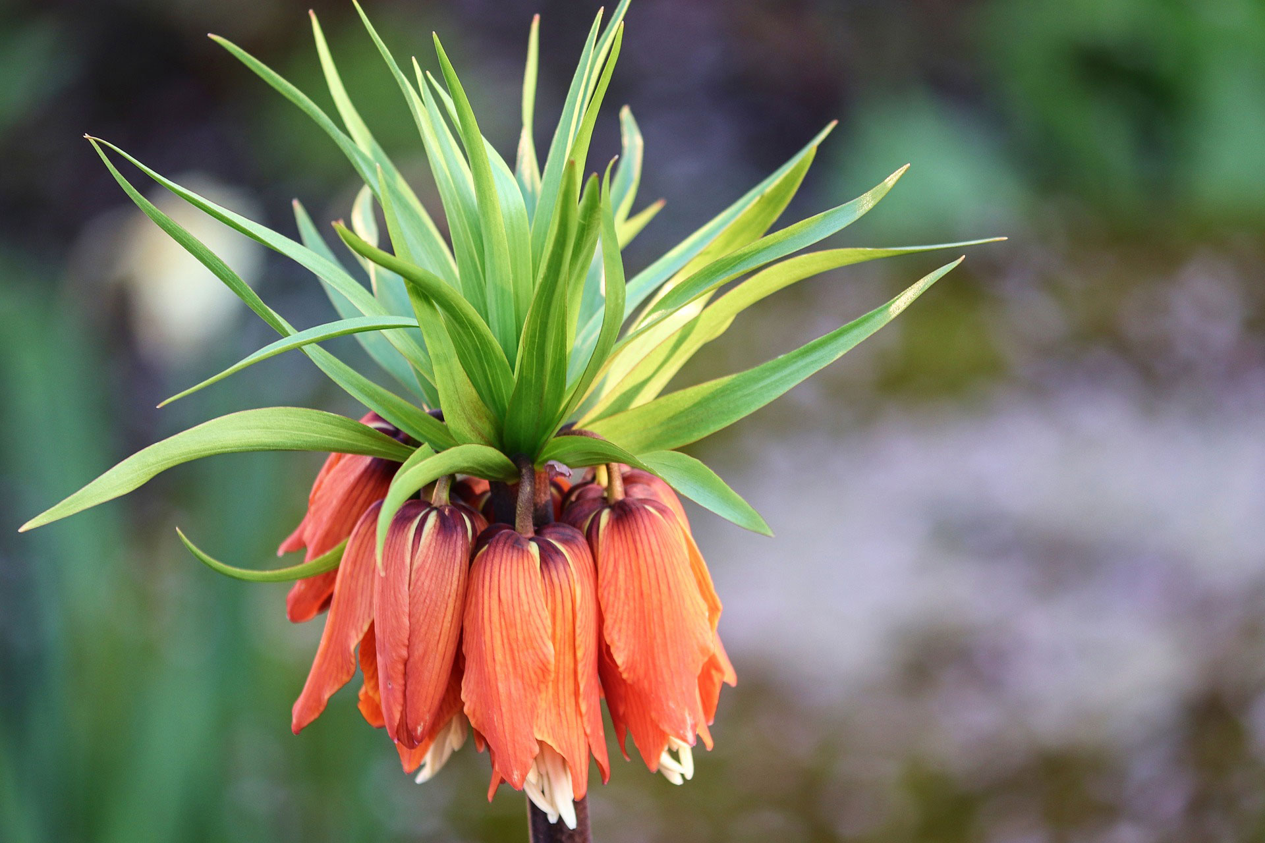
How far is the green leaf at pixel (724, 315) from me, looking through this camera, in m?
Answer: Around 0.307 meters.
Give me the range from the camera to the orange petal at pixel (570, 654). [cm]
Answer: Maybe 28.1 centimeters.
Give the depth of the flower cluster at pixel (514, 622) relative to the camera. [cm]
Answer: It's about 27.3 centimeters away.
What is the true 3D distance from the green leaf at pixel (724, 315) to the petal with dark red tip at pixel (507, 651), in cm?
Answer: That's roughly 8.4 centimeters.
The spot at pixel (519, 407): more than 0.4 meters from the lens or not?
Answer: no
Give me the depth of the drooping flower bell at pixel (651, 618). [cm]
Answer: Its depth is about 28.2 centimeters.
